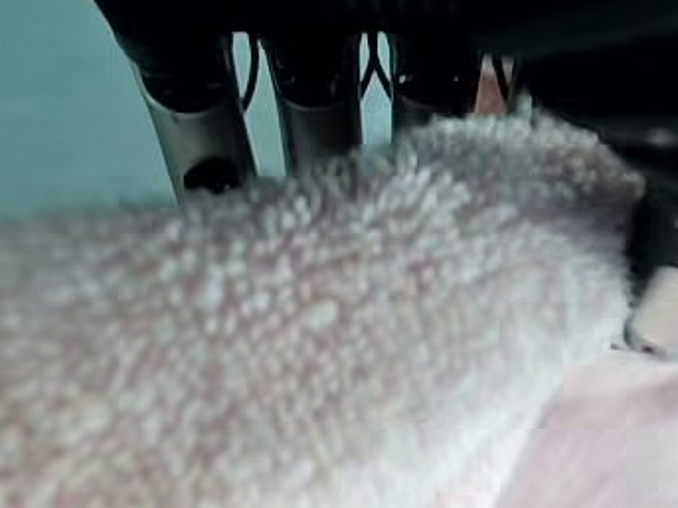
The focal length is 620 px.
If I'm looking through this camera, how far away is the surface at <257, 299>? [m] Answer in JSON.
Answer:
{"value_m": 0.111}
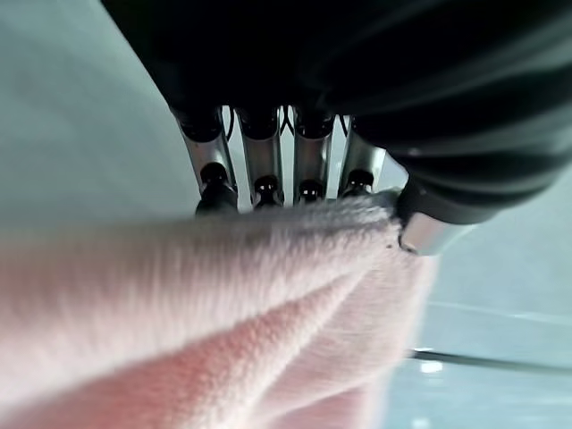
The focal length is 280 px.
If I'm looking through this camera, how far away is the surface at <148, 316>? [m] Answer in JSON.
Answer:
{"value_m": 0.097}
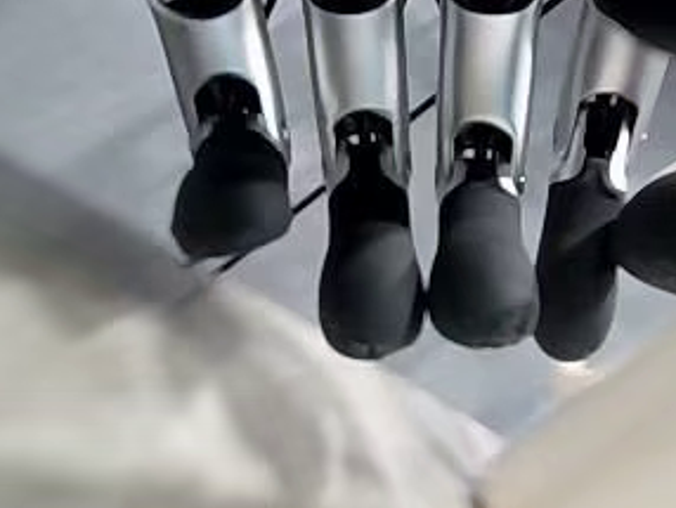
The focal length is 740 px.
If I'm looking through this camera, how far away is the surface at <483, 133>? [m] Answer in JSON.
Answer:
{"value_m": 0.136}
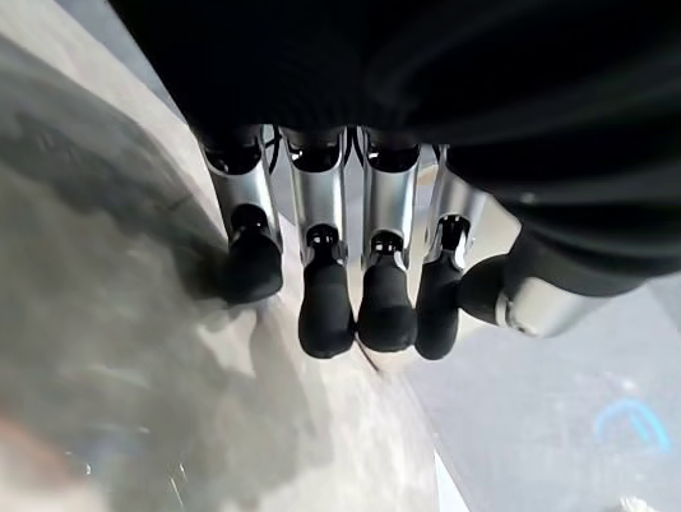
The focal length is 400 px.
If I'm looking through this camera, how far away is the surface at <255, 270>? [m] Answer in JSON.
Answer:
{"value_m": 0.113}
